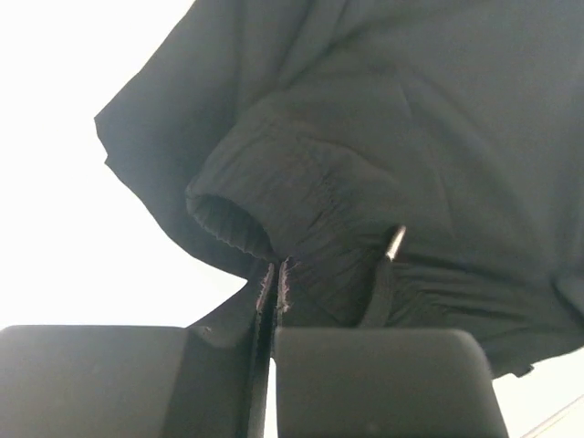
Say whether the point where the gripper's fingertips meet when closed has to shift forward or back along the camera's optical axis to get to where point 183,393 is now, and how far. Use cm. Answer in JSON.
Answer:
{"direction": "back", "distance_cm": 11.5}

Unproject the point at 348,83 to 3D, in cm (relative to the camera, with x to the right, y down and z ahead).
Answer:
(2.6, -6.3, 16.4)

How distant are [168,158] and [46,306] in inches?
3.81

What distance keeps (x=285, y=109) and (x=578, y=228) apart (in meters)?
0.206

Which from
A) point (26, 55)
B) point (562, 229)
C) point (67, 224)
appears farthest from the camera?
point (562, 229)

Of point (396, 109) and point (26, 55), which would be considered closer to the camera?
point (26, 55)

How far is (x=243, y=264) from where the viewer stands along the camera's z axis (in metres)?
0.178

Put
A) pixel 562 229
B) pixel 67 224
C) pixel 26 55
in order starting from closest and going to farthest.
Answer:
pixel 26 55
pixel 67 224
pixel 562 229

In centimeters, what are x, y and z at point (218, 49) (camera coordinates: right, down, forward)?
(-3.0, -7.1, 14.6)

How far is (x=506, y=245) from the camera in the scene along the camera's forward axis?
226 millimetres

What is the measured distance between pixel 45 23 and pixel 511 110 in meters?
0.220

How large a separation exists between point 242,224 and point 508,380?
12.67 inches

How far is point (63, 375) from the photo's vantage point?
31 mm

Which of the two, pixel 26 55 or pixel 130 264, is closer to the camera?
pixel 26 55

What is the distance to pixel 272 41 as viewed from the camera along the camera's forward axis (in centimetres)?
14.9

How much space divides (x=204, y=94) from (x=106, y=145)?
4.7 centimetres

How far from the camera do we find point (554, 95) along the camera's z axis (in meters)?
0.193

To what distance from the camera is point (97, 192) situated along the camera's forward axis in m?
0.160

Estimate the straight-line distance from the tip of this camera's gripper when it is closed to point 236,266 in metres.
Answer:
0.038

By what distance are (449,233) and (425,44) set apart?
4.07 inches

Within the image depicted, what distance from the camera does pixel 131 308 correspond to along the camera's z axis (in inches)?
7.37

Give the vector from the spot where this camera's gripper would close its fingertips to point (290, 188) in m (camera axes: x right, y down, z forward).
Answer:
(0.005, -0.031, 0.011)

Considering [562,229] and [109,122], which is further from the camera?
[562,229]

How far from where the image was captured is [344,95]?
16.5cm

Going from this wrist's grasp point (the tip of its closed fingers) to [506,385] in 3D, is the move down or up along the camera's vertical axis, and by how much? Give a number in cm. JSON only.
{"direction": "down", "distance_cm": 14.0}

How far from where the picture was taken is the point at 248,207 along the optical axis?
0.154 metres

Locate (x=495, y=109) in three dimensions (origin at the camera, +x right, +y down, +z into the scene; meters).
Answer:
(0.109, -0.060, 0.189)
